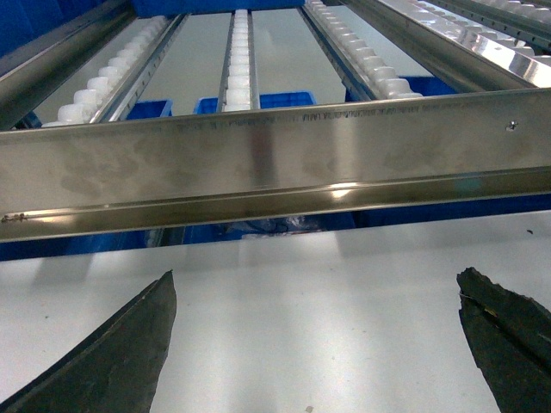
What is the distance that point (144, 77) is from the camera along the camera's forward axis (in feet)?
1.500

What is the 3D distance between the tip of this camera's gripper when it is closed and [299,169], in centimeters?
16.4

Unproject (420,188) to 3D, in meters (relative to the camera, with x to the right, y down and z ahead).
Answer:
(0.109, -0.020, 0.279)

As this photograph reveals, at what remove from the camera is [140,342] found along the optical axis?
8.0cm

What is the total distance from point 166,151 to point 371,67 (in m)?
0.254

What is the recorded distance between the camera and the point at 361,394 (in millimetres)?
268

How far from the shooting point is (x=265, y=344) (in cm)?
29.6

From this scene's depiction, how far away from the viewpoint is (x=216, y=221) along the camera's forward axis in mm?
259

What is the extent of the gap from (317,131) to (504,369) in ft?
0.594

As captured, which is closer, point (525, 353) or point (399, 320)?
point (525, 353)

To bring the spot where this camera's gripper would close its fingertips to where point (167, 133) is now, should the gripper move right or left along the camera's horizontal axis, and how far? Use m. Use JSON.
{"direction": "left", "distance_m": 0.084}

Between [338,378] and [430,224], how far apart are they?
0.198 meters

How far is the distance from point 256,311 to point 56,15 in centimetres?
55.4

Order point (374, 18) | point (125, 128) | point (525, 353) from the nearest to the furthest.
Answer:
point (525, 353) → point (125, 128) → point (374, 18)

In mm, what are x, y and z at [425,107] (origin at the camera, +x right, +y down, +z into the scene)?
(94, -70, 230)

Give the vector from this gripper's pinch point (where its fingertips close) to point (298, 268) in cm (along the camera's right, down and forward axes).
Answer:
(0.6, 3.3, 24.7)

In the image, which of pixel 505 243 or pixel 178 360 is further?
pixel 505 243

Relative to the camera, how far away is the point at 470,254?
0.355 m

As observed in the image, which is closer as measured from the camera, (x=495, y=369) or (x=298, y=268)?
(x=495, y=369)

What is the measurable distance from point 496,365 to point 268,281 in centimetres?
26.3

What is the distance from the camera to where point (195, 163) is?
0.242 metres

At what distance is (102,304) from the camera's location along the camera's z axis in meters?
0.325

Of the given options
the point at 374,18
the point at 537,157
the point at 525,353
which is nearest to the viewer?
the point at 525,353

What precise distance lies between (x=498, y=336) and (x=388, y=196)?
206mm

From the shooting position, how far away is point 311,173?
259 mm

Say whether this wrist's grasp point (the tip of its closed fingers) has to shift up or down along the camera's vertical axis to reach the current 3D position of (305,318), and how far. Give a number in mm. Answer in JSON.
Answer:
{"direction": "down", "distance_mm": 72}

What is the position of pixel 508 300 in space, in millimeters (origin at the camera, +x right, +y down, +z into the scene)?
(53, 21, 81)
